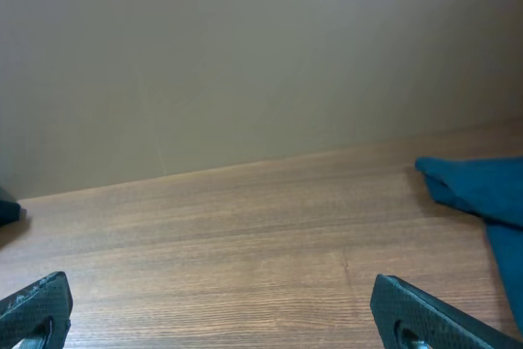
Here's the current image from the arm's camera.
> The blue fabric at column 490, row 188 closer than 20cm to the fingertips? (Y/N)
N.
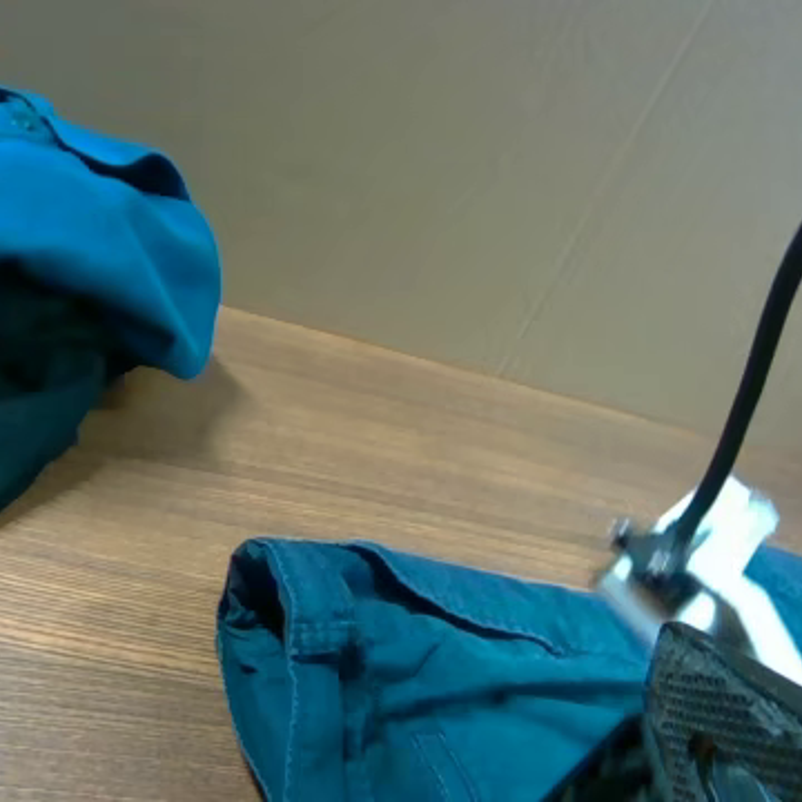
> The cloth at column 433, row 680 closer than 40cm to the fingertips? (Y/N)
Y.
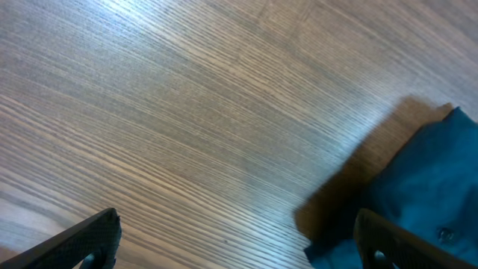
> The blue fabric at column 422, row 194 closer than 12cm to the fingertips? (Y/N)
N.
